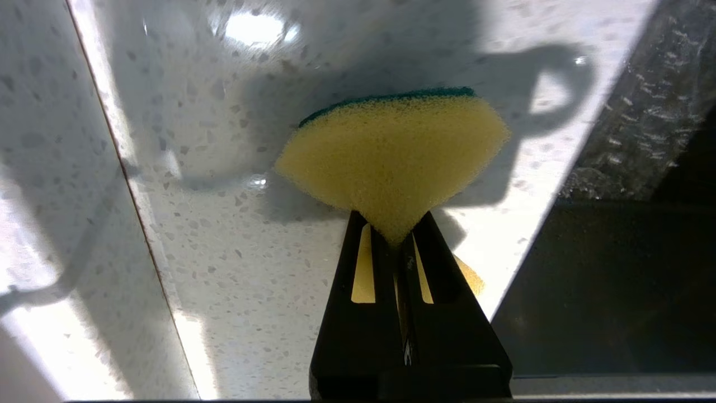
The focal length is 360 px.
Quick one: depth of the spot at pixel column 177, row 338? 164 millimeters
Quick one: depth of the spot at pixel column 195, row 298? 151 millimeters
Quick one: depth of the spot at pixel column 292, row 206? 125 millimeters
